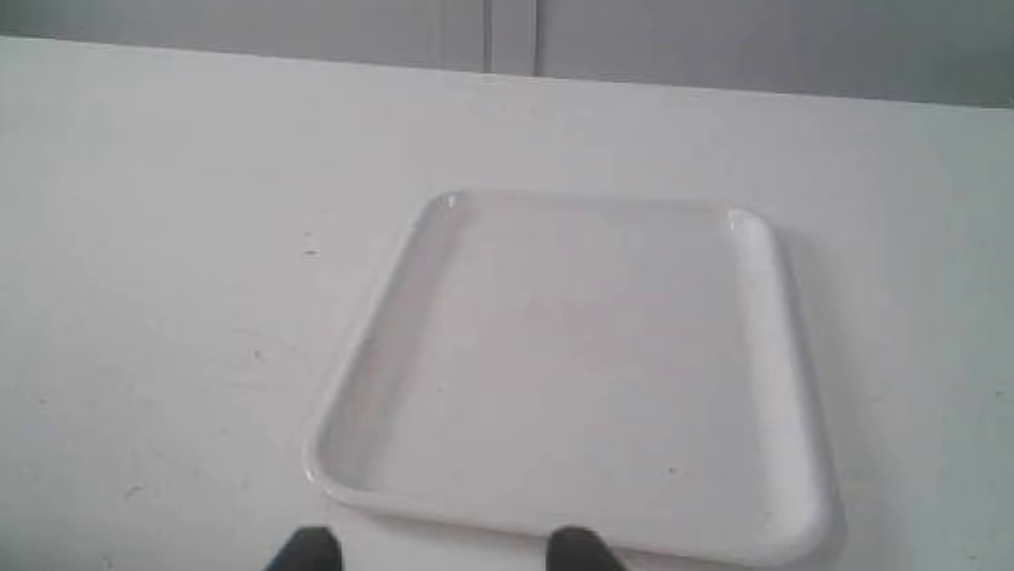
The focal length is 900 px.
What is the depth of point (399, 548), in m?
0.31
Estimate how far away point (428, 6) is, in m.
0.76
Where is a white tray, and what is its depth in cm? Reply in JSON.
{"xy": [575, 379], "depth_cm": 38.0}
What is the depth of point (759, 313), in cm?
41.2
